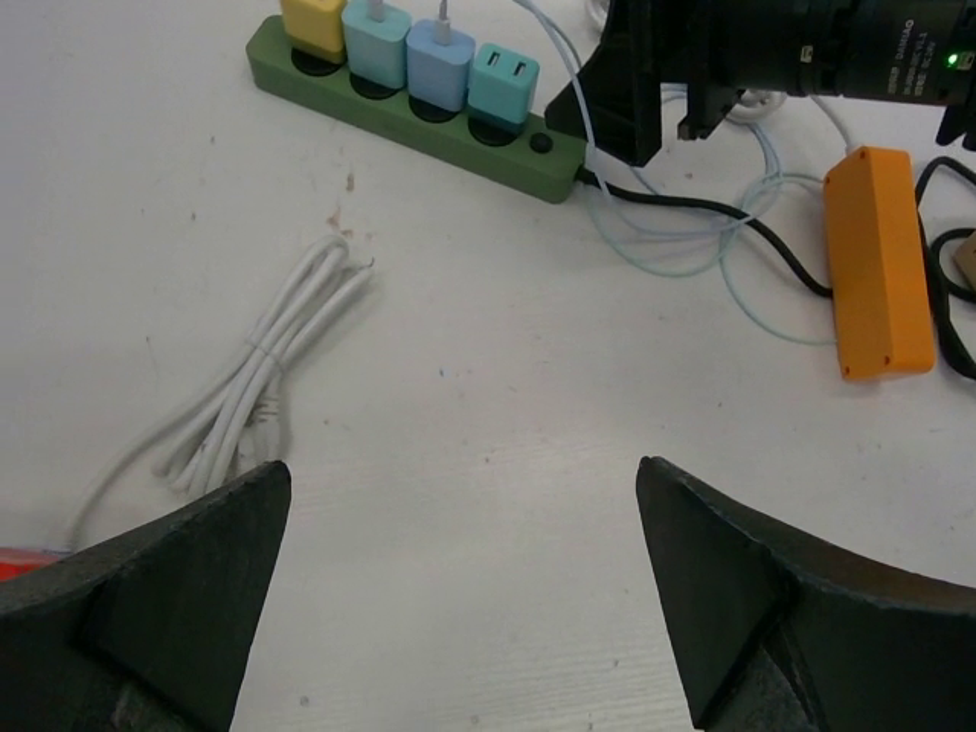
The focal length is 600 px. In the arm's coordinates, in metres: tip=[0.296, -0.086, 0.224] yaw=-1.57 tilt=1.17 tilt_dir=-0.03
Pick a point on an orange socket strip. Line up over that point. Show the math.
Orange socket strip: at (882, 316)
Spot straight below the gripper: (446, 528)
Error right in the picture ≈ 0.276 m
Error up in the picture ≈ 0.132 m
Picture right, in the arm's axes = (cos(yaw), sin(yaw)) = (cos(-1.57), sin(-1.57)) = (0.001, -1.000)
Picture up, in the arm's axes = (-sin(yaw), cos(yaw)) = (1.000, 0.001)
Move = error right × picture right + error up × picture up = 0.276 × (0.001, -1.000) + 0.132 × (1.000, 0.001) = (0.132, -0.276) m
Target = tip + move = (0.296, -0.086) + (0.132, -0.276) = (0.428, -0.362) m
Length of the move = √(0.132² + (-0.276)²) = 0.306 m
Lined up already (within 0.02 m)? 0.306 ≥ 0.02, so no
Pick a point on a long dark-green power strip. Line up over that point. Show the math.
Long dark-green power strip: at (526, 166)
Spot straight below the gripper: (446, 528)
Error right in the picture ≈ 0.047 m
Error up in the picture ≈ 0.239 m
Picture right, in the arm's axes = (cos(yaw), sin(yaw)) = (cos(-1.57), sin(-1.57)) = (0.001, -1.000)
Picture up, in the arm's axes = (-sin(yaw), cos(yaw)) = (1.000, 0.001)
Move = error right × picture right + error up × picture up = 0.047 × (0.001, -1.000) + 0.239 × (1.000, 0.001) = (0.239, -0.047) m
Target = tip + move = (0.296, -0.086) + (0.239, -0.047) = (0.535, -0.133) m
Length of the move = √(0.239² + (-0.047)²) = 0.244 m
Lined up already (within 0.02 m)? 0.244 ≥ 0.02, so no
